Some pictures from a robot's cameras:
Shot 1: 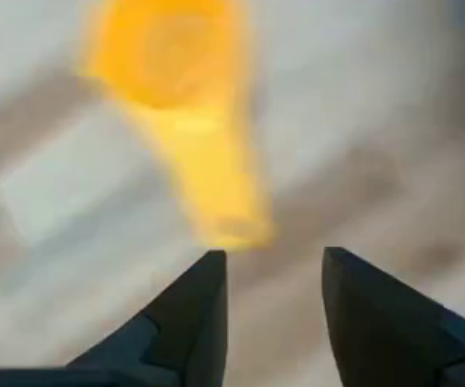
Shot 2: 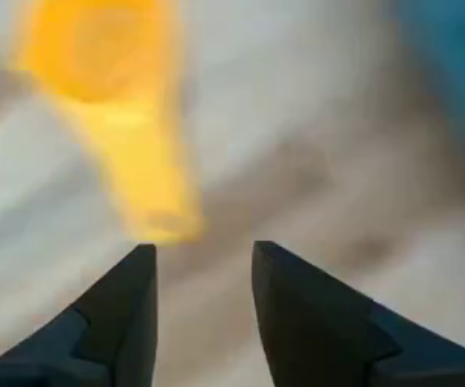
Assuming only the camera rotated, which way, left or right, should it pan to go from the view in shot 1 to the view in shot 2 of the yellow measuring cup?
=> right
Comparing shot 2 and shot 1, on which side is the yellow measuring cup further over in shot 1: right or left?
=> right
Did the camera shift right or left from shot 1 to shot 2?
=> right
